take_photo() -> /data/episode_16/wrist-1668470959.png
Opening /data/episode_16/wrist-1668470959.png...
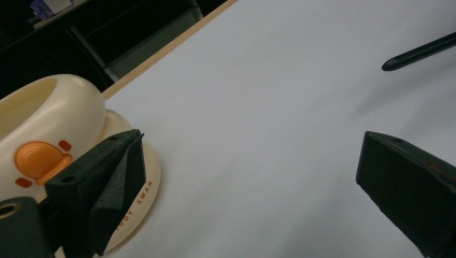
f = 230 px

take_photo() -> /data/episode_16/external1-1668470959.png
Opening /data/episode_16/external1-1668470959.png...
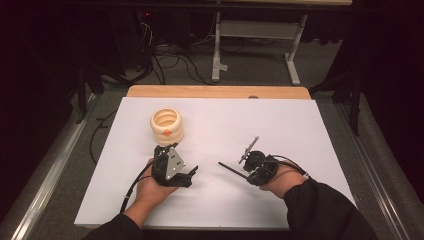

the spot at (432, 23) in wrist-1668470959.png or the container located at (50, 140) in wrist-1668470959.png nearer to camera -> container located at (50, 140) in wrist-1668470959.png
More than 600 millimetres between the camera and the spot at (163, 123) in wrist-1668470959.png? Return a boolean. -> False
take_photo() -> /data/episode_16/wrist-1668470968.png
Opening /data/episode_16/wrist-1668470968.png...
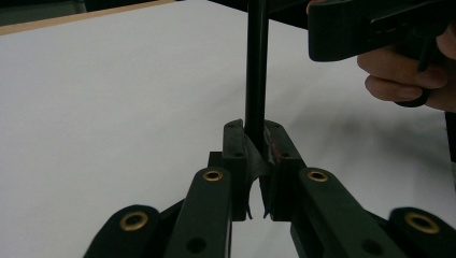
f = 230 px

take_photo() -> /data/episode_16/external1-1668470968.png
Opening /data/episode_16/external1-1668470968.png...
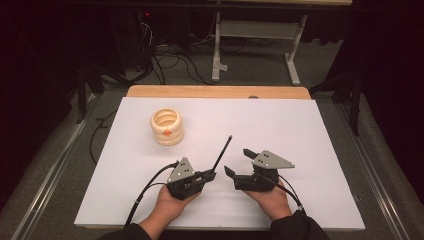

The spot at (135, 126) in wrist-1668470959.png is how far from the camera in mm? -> 265
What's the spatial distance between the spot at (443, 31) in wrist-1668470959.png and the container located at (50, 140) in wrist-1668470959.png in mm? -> 288
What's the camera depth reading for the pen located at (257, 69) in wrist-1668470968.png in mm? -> 76
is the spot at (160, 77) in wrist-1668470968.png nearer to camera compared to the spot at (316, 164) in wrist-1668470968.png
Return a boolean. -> False
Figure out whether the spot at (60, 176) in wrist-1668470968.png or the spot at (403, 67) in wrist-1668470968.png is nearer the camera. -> spot at (60, 176) in wrist-1668470968.png
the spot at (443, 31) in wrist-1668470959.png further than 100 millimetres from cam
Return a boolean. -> True
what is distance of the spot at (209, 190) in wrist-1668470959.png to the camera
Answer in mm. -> 168
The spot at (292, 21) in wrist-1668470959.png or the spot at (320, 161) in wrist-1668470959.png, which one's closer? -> spot at (320, 161) in wrist-1668470959.png
